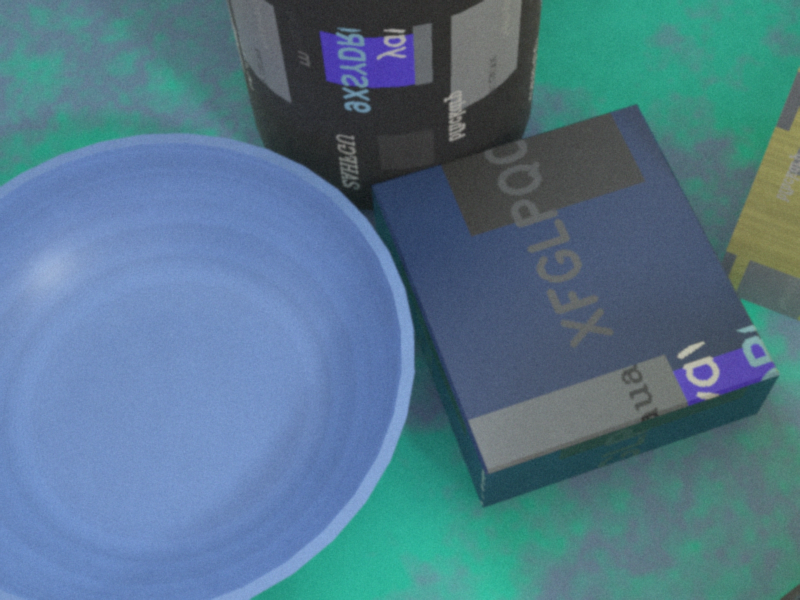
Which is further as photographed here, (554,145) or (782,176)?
(554,145)

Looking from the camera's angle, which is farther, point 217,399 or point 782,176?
point 217,399

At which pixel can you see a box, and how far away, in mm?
(569, 304), 310 mm

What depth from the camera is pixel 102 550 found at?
30.6 centimetres

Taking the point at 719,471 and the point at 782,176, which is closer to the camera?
the point at 782,176

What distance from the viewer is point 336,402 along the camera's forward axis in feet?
1.048

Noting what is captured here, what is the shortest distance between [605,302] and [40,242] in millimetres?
148

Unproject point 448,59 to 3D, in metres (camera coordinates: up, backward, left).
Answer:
(0.056, -0.294, -0.011)

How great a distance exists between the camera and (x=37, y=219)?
0.330m

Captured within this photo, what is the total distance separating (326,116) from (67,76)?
109mm

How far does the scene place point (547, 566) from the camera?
0.308 m

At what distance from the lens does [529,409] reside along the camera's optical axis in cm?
29.8

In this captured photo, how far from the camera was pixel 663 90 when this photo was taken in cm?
37.1

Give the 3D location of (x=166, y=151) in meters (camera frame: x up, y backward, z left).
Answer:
(0.039, -0.329, 0.061)

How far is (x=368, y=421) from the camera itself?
30.7 cm

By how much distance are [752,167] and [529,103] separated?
6.6 centimetres

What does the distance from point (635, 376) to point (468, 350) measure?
0.040m

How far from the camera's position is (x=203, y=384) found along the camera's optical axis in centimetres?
32.9
